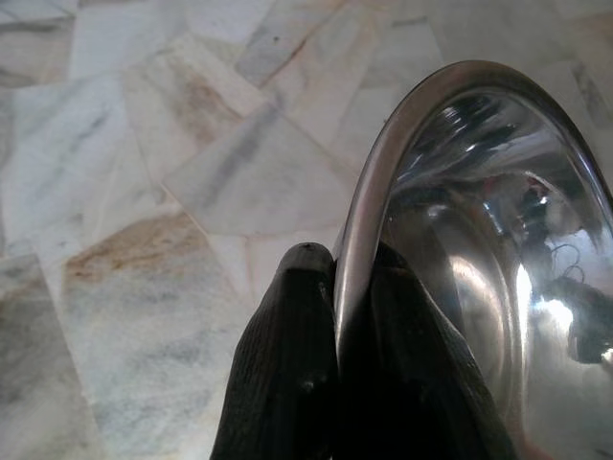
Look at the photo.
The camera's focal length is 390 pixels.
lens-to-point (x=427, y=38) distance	100.9cm
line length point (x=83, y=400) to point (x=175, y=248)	33.1cm
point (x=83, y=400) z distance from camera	73.1cm
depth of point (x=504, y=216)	17.2cm
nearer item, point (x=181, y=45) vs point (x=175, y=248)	point (x=175, y=248)
